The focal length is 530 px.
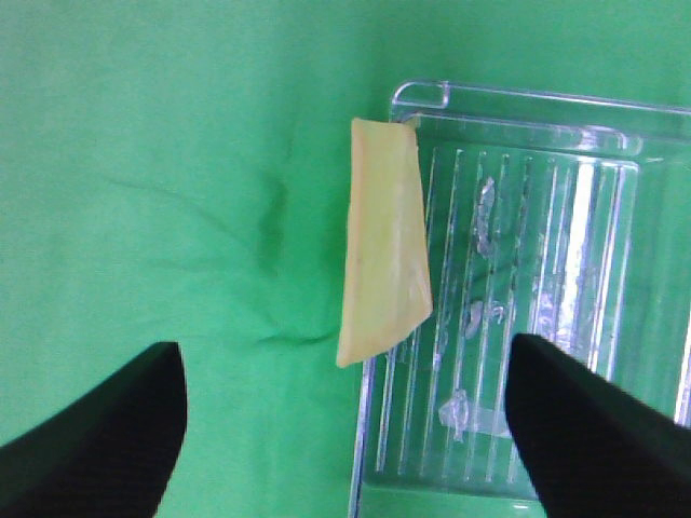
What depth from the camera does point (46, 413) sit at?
0.258 meters

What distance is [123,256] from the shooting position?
9.91 inches

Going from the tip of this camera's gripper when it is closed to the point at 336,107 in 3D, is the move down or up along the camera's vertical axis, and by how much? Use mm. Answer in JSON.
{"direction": "up", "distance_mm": 91}

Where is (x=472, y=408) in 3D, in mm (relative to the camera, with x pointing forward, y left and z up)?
(264, -64, -86)

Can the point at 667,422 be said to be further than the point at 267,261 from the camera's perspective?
No

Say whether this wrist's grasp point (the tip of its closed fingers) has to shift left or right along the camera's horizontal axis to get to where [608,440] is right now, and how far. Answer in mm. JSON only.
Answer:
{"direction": "right", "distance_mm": 40}

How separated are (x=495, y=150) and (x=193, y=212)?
14.5cm

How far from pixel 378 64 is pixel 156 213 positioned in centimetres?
12.5

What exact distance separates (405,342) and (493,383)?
0.049 metres

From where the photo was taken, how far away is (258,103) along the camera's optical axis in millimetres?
247

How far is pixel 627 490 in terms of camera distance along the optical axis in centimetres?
7.6

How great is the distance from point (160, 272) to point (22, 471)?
0.189 metres

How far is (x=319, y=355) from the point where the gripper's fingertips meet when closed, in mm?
142

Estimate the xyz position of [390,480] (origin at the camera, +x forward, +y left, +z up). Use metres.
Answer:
(0.267, -0.023, -0.122)

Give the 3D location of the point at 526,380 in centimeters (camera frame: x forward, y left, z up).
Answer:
(11.0, -3.7, -3.0)

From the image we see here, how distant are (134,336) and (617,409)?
223 millimetres

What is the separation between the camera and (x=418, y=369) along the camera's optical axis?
0.262 metres

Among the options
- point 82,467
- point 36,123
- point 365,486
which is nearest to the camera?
point 82,467

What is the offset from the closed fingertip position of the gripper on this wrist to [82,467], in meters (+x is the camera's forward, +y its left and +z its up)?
(-0.045, 0.037, -0.001)

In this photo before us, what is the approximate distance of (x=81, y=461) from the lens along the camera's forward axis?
2.98 inches

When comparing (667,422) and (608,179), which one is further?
(608,179)

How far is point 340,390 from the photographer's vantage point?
262mm

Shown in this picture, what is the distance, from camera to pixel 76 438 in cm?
7.9

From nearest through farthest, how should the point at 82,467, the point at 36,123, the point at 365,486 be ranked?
1. the point at 82,467
2. the point at 36,123
3. the point at 365,486

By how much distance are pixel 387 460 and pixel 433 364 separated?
5.3cm

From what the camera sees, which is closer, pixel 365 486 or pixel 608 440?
pixel 608 440

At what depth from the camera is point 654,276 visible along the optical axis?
10.29 inches
